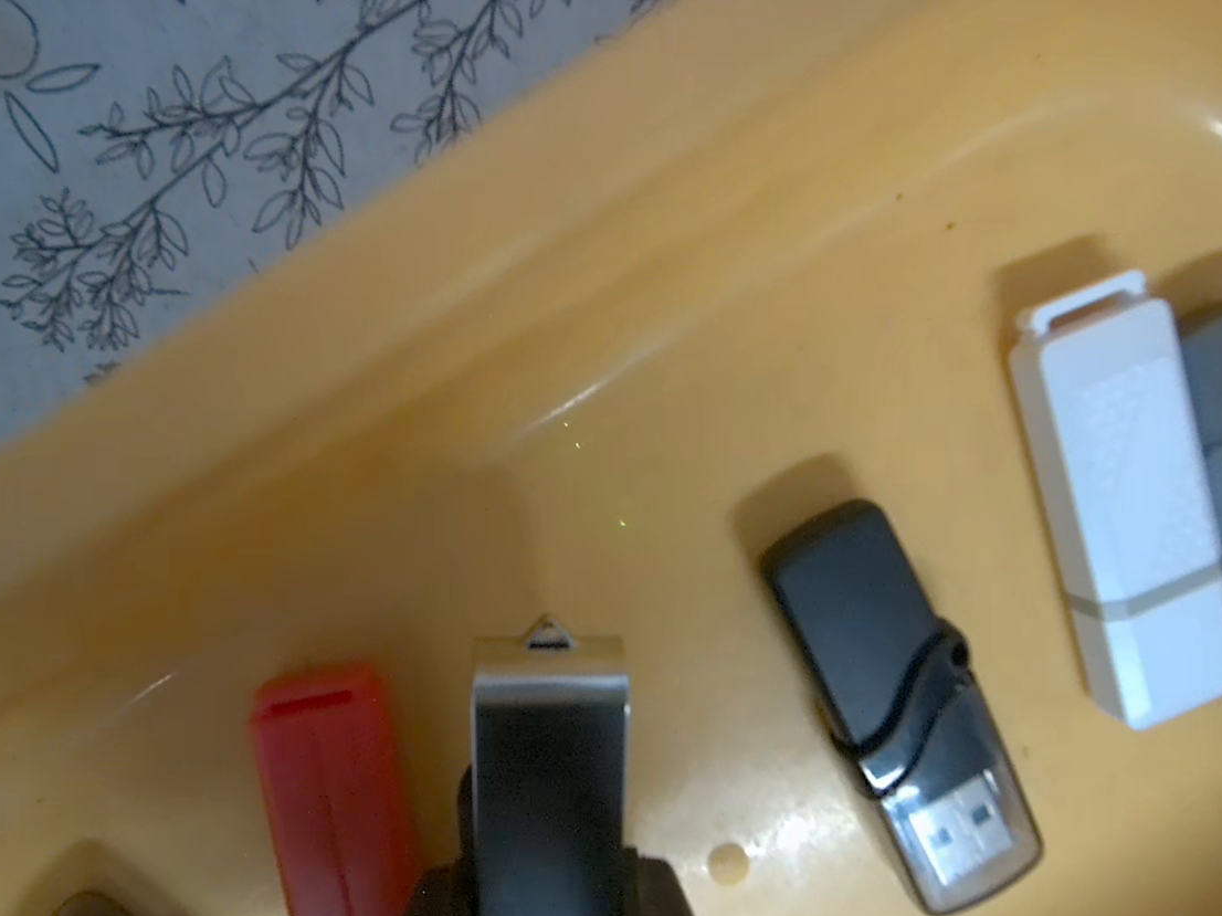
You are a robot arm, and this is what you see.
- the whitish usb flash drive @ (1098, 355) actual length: 2 in
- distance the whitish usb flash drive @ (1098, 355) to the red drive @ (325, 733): 4 in
